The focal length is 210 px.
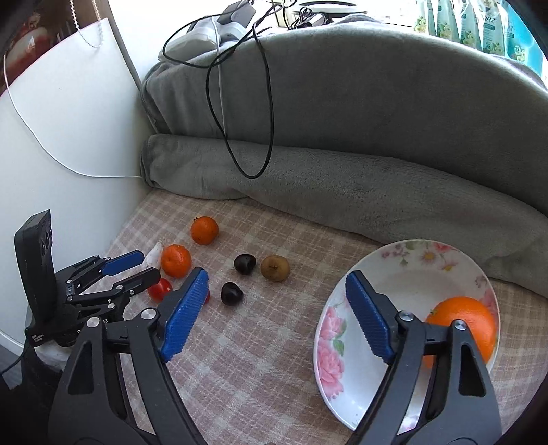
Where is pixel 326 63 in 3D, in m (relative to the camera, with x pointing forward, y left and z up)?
(0.147, -0.046, 0.135)

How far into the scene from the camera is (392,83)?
13.0cm

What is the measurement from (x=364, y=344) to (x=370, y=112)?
20.5cm

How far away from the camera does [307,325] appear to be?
17.6cm

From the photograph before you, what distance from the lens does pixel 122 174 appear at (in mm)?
335

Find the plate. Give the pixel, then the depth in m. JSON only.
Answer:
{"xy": [346, 329], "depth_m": 0.147}

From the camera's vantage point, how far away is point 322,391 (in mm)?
109

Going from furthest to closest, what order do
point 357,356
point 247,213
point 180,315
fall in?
1. point 247,213
2. point 357,356
3. point 180,315

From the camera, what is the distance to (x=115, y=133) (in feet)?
0.966

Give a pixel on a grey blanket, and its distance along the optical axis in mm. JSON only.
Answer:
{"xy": [343, 192], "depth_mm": 197}

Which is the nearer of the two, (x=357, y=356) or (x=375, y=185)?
(x=357, y=356)

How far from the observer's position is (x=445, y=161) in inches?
5.86

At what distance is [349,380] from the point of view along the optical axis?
0.390 feet

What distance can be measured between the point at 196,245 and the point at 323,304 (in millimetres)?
177

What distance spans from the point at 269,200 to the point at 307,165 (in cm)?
6.7

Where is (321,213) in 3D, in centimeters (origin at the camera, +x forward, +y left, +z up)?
(22.9, -5.0, 0.4)

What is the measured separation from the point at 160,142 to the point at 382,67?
36.7 centimetres

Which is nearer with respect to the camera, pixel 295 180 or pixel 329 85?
pixel 329 85

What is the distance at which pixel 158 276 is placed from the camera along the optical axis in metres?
0.189
